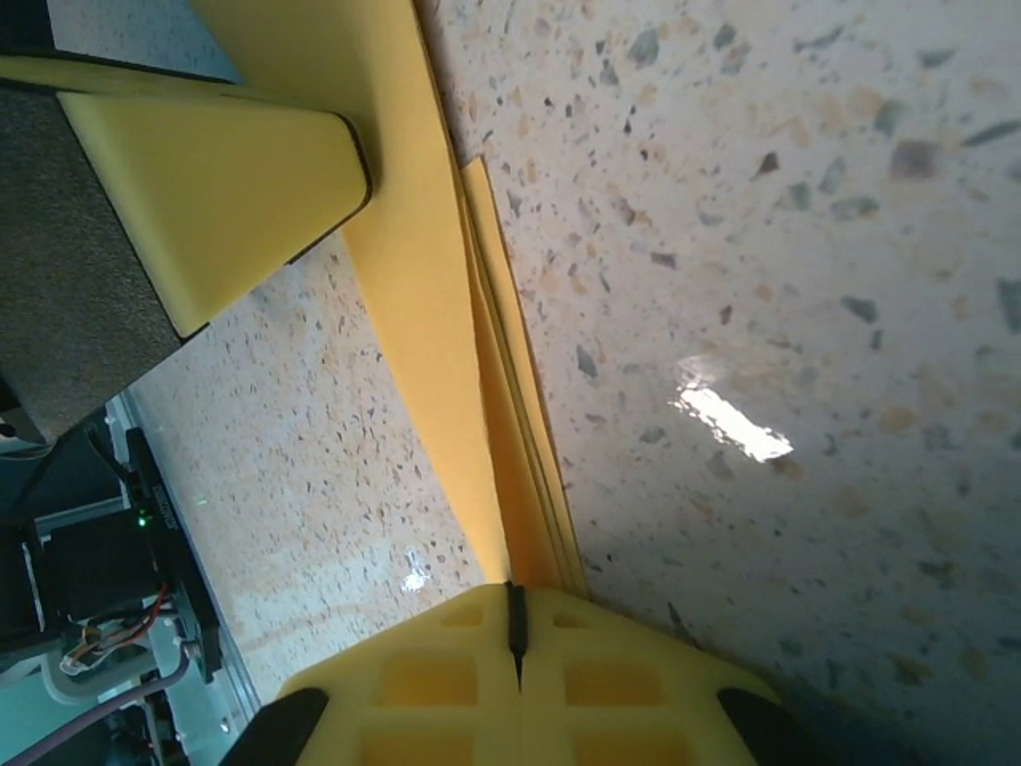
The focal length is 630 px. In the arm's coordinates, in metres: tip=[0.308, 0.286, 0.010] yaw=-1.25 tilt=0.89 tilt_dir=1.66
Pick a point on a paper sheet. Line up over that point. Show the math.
Paper sheet: at (348, 56)
Spot straight below the gripper: (546, 608)
Offset right in the image ≈ -0.044 m
Offset up in the image ≈ 0.084 m
Image right, in the arm's axes = (cos(yaw), sin(yaw)) = (cos(-1.25), sin(-1.25)) = (0.315, -0.949)
Image up, in the arm's axes = (-sin(yaw), cos(yaw)) = (0.949, 0.315)
Move = offset right × image right + offset up × image up = -0.044 × (0.315, -0.949) + 0.084 × (0.949, 0.315) = (0.066, 0.068) m
New position = tip + move = (0.308, 0.286) + (0.066, 0.068) = (0.374, 0.354) m
Distance to move = √(0.066² + 0.068²) = 0.095 m
Lined up before moving (within 0.02 m)? 0.095 ≥ 0.02, so no
